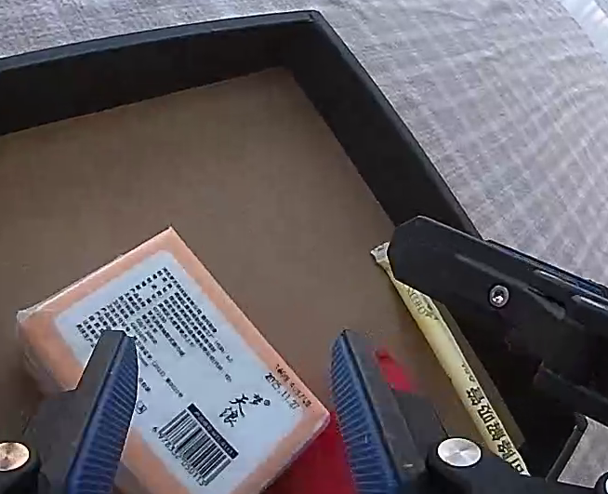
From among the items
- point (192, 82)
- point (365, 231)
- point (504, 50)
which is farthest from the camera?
point (504, 50)

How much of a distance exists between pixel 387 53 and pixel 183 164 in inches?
10.29

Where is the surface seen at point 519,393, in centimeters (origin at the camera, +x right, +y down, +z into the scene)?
(15.2, 10.4, 37.3)

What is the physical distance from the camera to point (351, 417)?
0.104 metres

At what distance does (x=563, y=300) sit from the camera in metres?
0.117

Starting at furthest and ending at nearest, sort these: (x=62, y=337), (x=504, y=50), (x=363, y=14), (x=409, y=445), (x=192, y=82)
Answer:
(x=504, y=50)
(x=363, y=14)
(x=192, y=82)
(x=62, y=337)
(x=409, y=445)

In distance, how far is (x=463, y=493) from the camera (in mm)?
74

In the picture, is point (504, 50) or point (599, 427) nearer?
point (599, 427)

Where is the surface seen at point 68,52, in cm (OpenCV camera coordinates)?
(-11.8, -9.7, 25.9)

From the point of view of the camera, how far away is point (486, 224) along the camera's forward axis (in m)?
0.465

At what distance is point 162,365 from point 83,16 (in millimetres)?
246

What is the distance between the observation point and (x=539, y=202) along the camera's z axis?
0.531 metres

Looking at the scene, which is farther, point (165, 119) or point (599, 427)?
point (599, 427)

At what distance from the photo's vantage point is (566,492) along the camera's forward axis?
0.251 ft

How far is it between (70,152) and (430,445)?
0.862 feet

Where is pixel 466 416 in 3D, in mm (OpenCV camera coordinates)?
(104, 108, 345)

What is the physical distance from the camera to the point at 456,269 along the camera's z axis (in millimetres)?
147

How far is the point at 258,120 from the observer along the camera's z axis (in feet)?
1.223

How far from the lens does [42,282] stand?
25.2 cm

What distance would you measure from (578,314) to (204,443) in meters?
0.157

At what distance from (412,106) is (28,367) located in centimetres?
37.7

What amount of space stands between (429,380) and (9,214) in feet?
0.862
